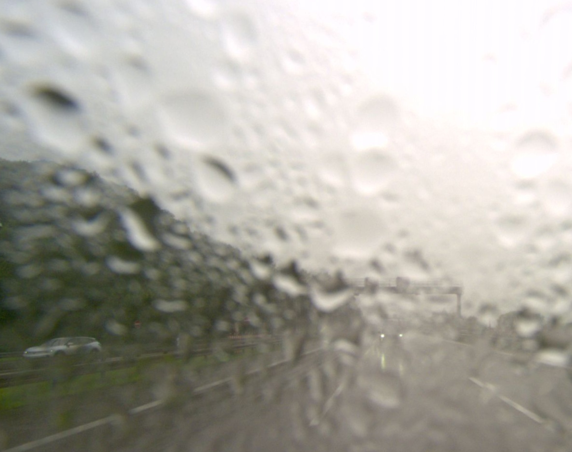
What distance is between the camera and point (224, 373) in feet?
54.6

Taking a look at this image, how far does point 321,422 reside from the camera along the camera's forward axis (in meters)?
7.14

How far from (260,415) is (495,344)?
23807mm

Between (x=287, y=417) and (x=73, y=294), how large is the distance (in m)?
84.5

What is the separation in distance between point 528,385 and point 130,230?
3380 inches

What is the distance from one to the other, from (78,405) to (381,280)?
1690 inches

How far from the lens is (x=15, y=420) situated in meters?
9.98

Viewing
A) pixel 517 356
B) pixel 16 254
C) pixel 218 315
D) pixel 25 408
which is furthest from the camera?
pixel 16 254

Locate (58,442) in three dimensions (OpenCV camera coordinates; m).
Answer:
(-3.48, 3.40, 7.18)

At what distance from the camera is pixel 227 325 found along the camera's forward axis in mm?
63769

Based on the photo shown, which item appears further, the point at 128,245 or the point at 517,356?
the point at 128,245

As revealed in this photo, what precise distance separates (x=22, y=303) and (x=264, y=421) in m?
80.0

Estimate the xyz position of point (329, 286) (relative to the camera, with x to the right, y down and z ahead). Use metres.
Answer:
(5.38, 7.09, 51.86)

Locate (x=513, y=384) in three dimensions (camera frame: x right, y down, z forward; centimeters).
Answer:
(590, 398, 995)

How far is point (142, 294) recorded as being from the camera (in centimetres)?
5596

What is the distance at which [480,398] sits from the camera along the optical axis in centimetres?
847

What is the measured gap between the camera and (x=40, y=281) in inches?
2993

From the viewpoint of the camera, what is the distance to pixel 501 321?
29735 mm

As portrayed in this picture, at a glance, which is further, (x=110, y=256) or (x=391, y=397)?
(x=110, y=256)

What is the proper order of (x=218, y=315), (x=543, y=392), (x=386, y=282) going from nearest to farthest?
(x=543, y=392) → (x=386, y=282) → (x=218, y=315)

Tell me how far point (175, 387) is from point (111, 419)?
4492 millimetres

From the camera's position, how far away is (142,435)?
7.21m

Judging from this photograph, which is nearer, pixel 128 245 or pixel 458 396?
pixel 458 396
